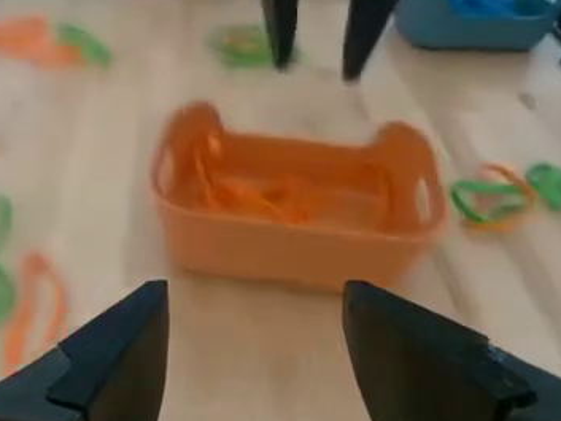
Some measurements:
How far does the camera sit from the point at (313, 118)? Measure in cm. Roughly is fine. 42 centimeters from the camera.
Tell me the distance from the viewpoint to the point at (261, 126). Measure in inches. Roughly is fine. Roughly 16 inches.
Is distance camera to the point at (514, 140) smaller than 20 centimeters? no
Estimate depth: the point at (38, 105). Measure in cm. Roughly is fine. Its depth is about 39 centimeters.
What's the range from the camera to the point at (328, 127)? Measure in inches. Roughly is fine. Around 16 inches.
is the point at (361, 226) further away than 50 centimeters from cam no
